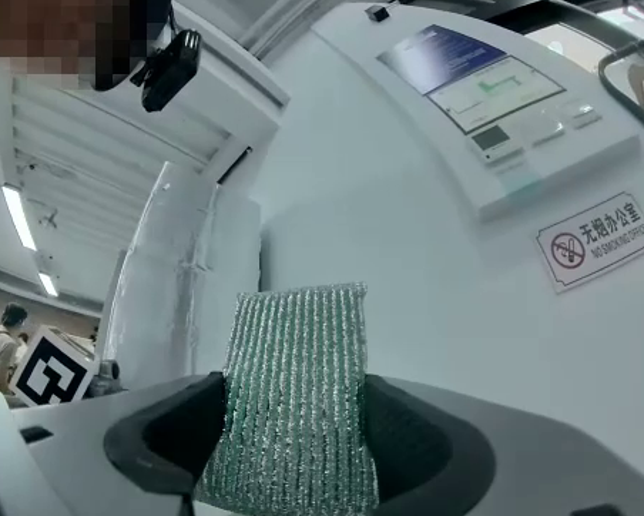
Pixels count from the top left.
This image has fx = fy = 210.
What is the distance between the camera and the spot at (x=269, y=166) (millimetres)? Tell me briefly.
The camera is 1008 mm from the spot at (x=269, y=166).

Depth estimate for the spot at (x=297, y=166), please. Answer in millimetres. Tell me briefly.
Its depth is about 846 mm.

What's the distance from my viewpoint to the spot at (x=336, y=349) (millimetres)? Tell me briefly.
95 mm, roughly.

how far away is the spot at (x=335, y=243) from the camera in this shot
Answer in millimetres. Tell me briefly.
Its depth is about 583 mm.

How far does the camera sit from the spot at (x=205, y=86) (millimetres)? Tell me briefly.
It's 842 mm away.

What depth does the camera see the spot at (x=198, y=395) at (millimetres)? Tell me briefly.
Looks like 61 mm.

